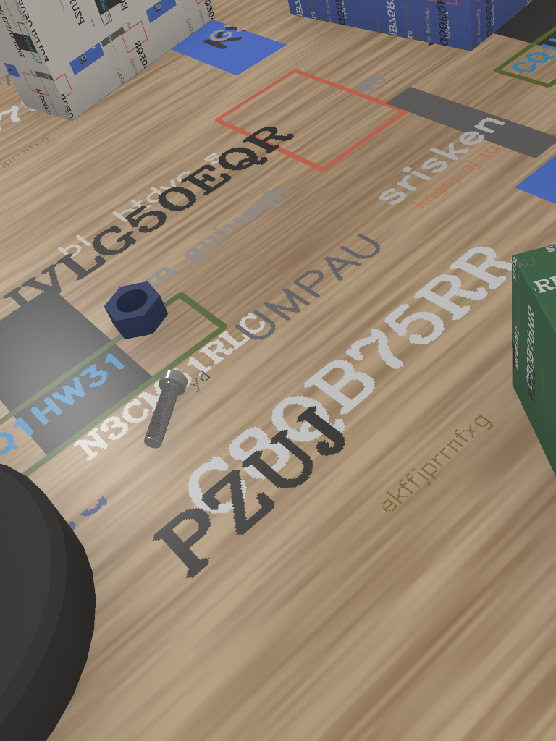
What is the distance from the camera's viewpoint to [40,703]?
0.26m

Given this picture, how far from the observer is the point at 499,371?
0.34 metres

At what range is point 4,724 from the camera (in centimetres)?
24.9

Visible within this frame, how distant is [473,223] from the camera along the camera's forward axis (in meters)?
0.41

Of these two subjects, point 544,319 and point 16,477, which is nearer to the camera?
point 544,319

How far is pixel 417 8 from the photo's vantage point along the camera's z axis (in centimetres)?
52.6

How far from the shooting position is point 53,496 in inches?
13.57

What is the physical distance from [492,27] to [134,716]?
18.42 inches

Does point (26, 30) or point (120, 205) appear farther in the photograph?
point (26, 30)

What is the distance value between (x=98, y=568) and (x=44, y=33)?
0.38 meters

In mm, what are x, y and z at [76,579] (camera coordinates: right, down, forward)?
(-73, 75, 287)

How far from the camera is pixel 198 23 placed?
62.9cm

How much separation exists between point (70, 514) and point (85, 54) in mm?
367

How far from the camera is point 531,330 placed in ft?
0.92

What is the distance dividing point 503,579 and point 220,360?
6.53 inches

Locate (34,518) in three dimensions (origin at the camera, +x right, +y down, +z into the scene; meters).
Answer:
(-0.090, 0.055, 0.294)

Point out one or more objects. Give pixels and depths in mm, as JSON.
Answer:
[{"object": "bolt", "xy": [165, 406], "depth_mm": 353}]

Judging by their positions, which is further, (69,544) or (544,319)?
(69,544)
